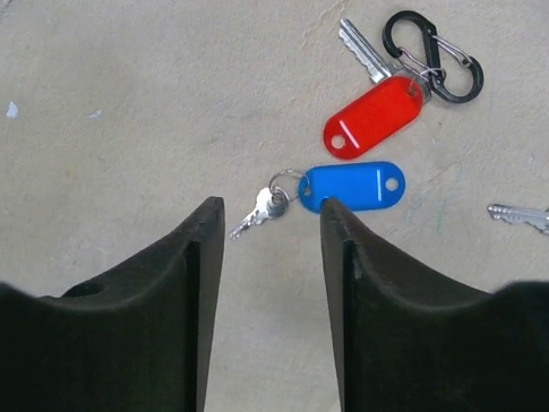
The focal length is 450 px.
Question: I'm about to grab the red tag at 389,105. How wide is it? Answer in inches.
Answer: 0.9 in

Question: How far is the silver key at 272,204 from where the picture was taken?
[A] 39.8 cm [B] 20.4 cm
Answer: B

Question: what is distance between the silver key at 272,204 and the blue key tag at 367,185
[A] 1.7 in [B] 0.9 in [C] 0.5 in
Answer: A

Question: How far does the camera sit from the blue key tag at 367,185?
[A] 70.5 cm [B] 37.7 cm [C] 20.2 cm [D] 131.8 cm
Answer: C

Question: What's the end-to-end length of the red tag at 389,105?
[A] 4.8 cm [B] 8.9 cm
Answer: A

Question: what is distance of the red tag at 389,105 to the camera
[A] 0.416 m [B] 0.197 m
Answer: B

